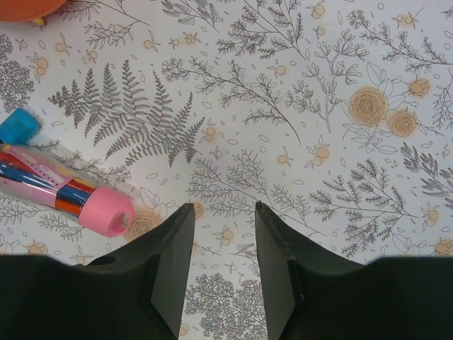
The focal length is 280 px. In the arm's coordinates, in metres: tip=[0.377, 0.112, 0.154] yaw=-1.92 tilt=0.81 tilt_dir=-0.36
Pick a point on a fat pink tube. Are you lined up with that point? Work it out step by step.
Fat pink tube: at (85, 201)
Where the gripper would land if it went straight down: (224, 182)
Error right in the image ~ -0.125 m
Error up in the image ~ -0.013 m
Image right, in the arm's axes = (cos(yaw), sin(yaw)) = (cos(-1.92), sin(-1.92)) = (-0.342, -0.940)
Image up, in the arm's axes = (-sin(yaw), cos(yaw)) = (0.940, -0.342)
Move = error right * image right + error up * image up = -0.125 * (-0.342, -0.940) + (-0.013) * (0.940, -0.342) = (0.031, 0.122) m
New position = tip + move = (0.377, 0.112) + (0.031, 0.122) = (0.408, 0.234) m
Length of the move = sqrt(0.031**2 + 0.122**2) = 0.126 m
Lined up (within 0.02 m)? 0.126 >= 0.02, so no
